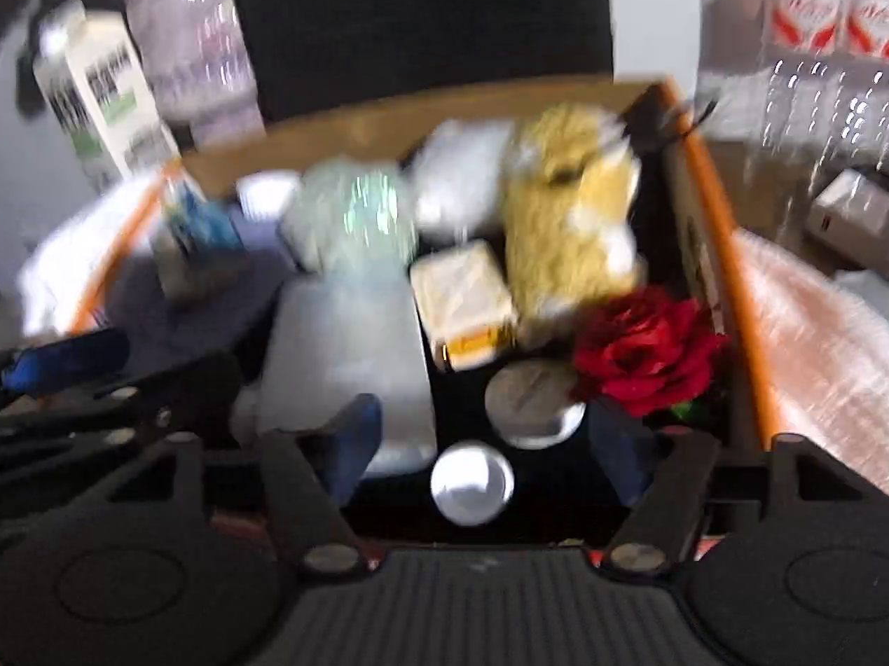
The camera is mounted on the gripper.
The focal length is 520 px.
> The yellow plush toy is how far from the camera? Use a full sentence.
Measured from the camera, the yellow plush toy is 8.3 in away.
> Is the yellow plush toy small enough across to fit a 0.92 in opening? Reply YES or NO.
NO
